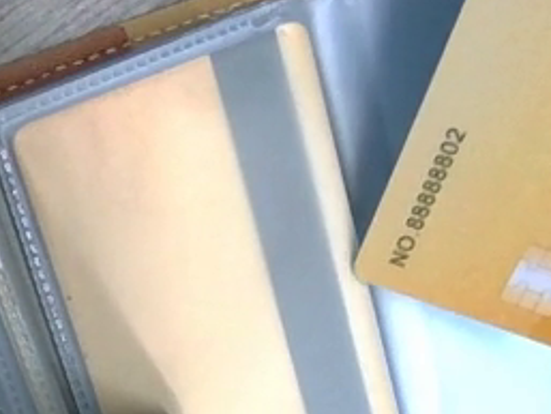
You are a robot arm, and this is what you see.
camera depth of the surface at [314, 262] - 16.2 cm
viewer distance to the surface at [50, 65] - 14.9 cm
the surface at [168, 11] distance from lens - 15.9 cm
